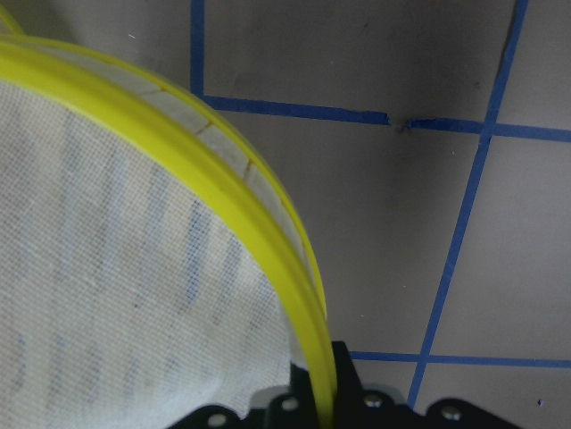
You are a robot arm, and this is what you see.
<question>I'd like to know which is nearer the camera: point column 398, row 194 or point column 289, row 18.</question>
<answer>point column 289, row 18</answer>
<question>Work out how far point column 180, row 147 is from the camera's viewpoint.</question>
<answer>about 8.9 centimeters</answer>
<question>Determine whether point column 527, row 140 is positioned farther from the camera than point column 93, row 102. Return a boolean.</question>
<answer>true</answer>
<question>What's the distance between point column 527, row 140 and point column 362, row 373?</question>
<answer>about 27.3 centimeters</answer>
<question>Work out how far point column 558, row 24 is from the camera's viewpoint.</question>
<answer>about 31.0 centimeters</answer>
<question>What distance separates point column 93, row 102 from point column 558, row 24?</question>
<answer>about 35.2 centimeters</answer>
<question>Distance, point column 289, row 18 to point column 398, row 194?</question>
<answer>about 16.7 centimeters</answer>
